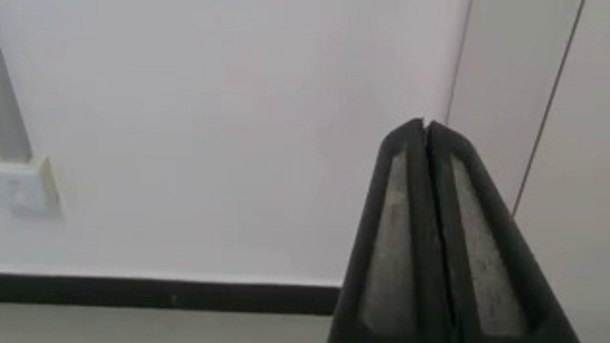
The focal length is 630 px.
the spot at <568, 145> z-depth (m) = 0.52
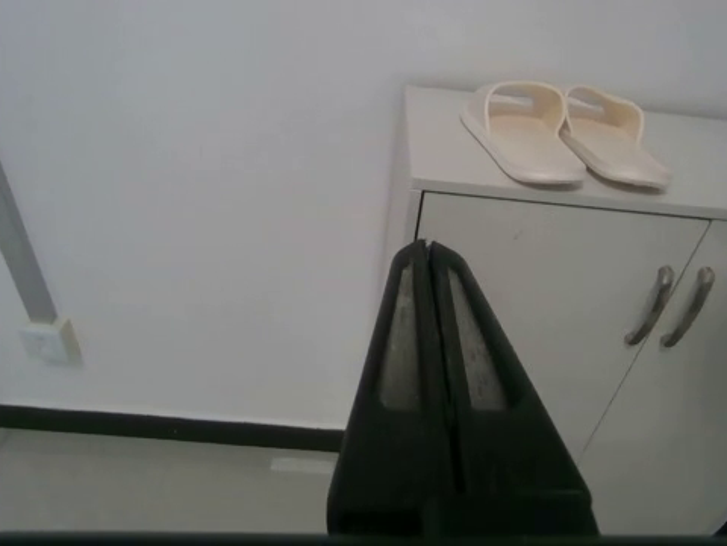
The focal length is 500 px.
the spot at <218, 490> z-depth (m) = 0.99
